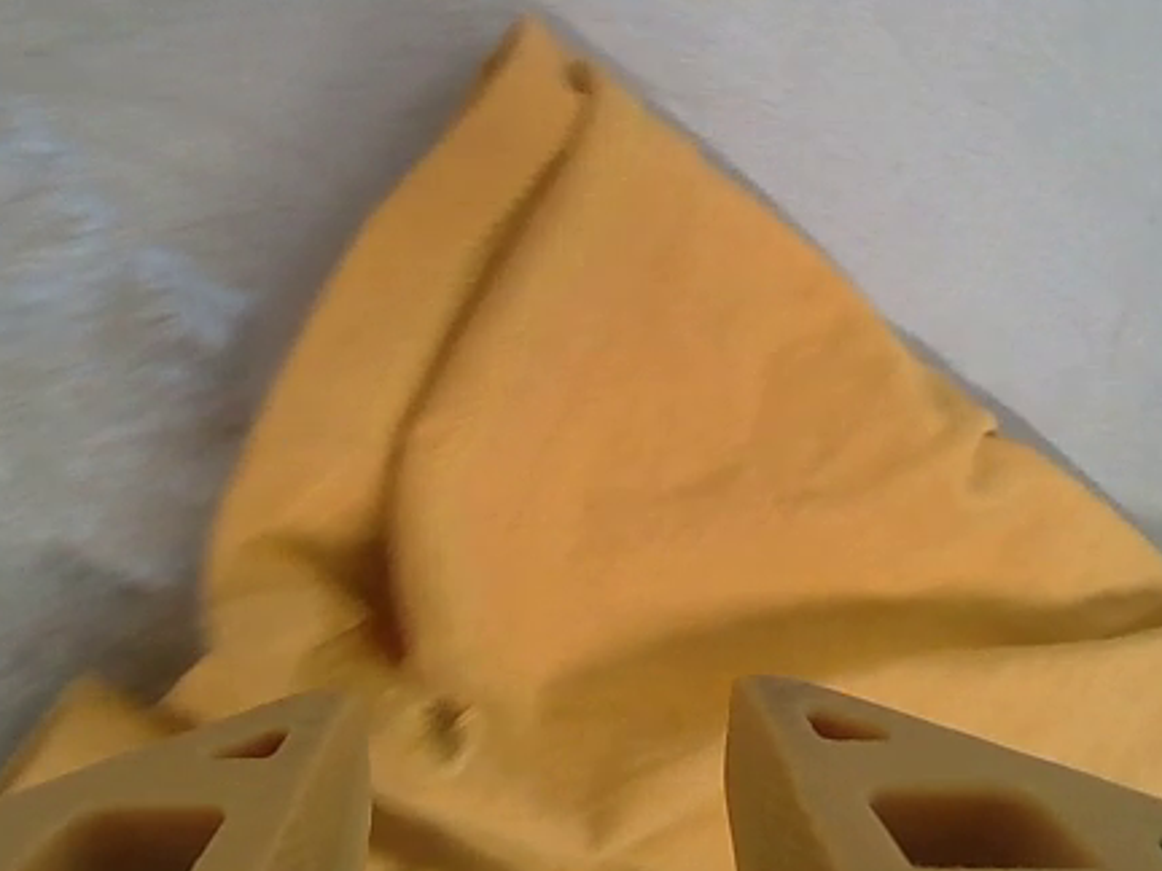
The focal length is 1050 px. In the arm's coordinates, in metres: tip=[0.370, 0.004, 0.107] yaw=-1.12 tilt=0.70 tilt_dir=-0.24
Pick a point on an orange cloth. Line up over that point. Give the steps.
Orange cloth: pixel (590, 461)
Spot straight below the gripper: (304, 597)
Offset right in the picture ≈ 0.056 m
Offset up in the picture ≈ 0.020 m
Picture right, in the arm's axes = (cos(yaw), sin(yaw)) = (cos(-1.12), sin(-1.12)) = (0.436, -0.900)
Picture up, in the arm's axes = (-sin(yaw), cos(yaw)) = (0.900, 0.436)
Move = offset right × picture right + offset up × picture up = 0.056 × (0.436, -0.900) + 0.020 × (0.900, 0.436) = (0.042, -0.042) m
New position = tip + move = (0.370, 0.004) + (0.042, -0.042) = (0.412, -0.038) m
Distance to move = √(0.042² + (-0.042)²) = 0.059 m
Lined up to begin with (within 0.02 m)? 0.059 ≥ 0.02, so no
